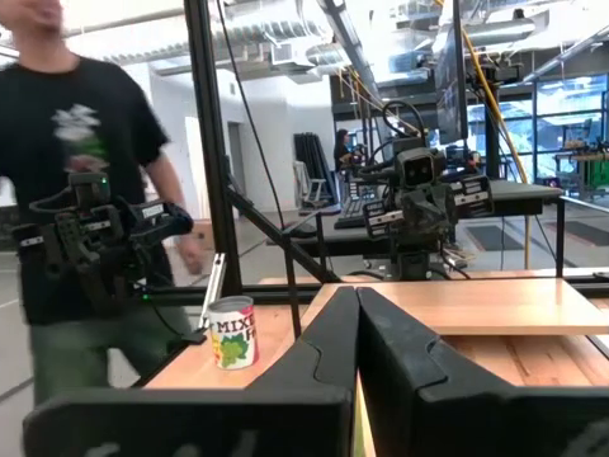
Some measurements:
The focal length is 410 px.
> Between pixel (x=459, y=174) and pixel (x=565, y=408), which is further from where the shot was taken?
pixel (x=459, y=174)
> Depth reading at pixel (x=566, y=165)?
roughly 17.2 feet
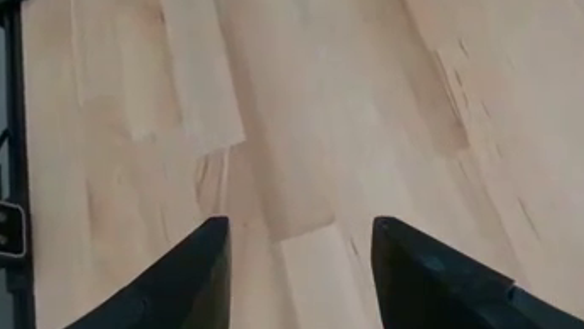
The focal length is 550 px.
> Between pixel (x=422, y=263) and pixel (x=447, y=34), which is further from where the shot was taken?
pixel (x=447, y=34)
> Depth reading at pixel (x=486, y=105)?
roughly 1.2 feet
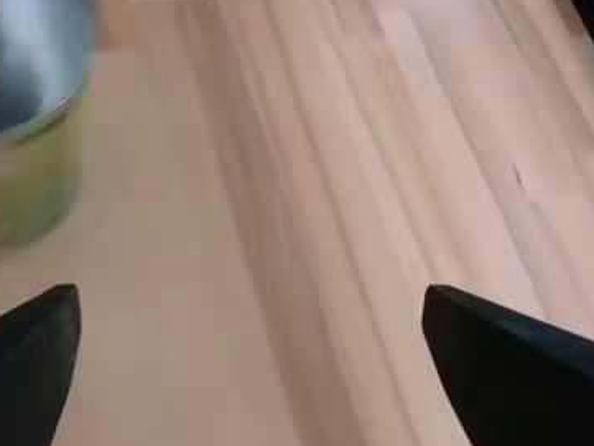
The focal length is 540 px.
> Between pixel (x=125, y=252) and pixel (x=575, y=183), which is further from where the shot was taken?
pixel (x=575, y=183)
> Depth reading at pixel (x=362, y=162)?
roughly 0.9 feet
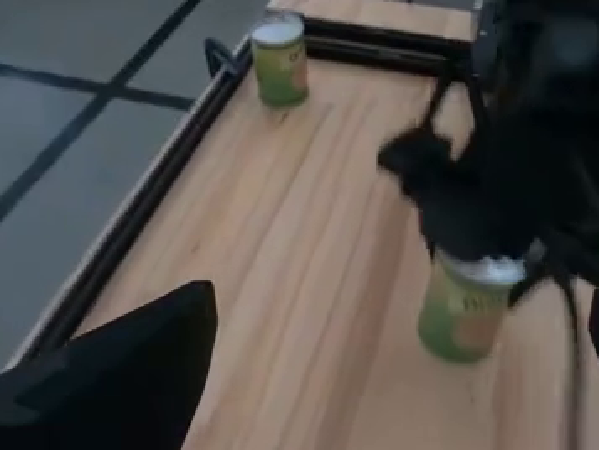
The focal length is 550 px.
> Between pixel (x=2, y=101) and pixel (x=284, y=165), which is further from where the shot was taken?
pixel (x=2, y=101)
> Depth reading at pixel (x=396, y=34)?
roughly 2.6 feet
